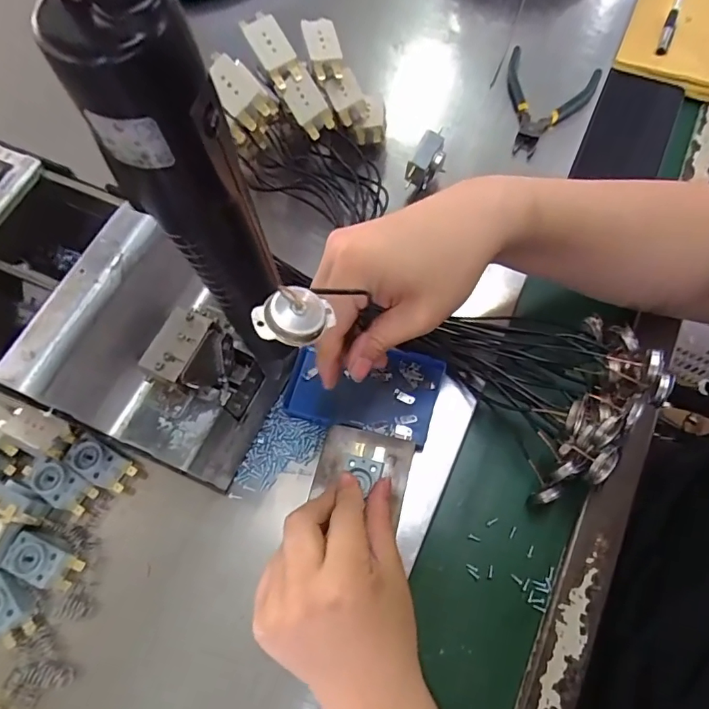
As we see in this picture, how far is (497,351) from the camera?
371mm

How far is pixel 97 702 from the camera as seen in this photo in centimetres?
30.9

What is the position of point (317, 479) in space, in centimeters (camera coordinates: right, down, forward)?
(-2.4, 9.0, 33.1)

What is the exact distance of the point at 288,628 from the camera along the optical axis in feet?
0.791

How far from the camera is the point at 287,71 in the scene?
1.370ft

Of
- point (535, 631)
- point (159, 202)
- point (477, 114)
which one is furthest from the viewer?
point (477, 114)

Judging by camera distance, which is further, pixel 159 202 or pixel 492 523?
pixel 492 523

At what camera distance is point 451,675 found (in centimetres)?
30.8

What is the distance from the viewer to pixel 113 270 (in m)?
0.273

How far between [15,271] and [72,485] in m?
0.151

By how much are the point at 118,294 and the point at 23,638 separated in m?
0.249

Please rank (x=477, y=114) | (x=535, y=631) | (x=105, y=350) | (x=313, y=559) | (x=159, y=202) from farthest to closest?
(x=477, y=114)
(x=535, y=631)
(x=105, y=350)
(x=313, y=559)
(x=159, y=202)

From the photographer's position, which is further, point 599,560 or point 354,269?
point 599,560

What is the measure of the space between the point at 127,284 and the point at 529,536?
0.316 meters

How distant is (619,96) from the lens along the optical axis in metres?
0.532

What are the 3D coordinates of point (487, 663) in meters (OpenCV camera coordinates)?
(0.095, 0.221, 0.308)

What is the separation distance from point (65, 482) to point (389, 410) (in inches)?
9.41

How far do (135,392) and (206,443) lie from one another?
56mm

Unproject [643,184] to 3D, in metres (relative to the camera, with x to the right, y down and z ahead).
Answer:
(0.204, -0.115, 0.342)

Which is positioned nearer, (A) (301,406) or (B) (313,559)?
(B) (313,559)

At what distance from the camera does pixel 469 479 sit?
1.193ft

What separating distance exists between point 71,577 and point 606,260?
431 millimetres

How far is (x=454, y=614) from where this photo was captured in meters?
0.325
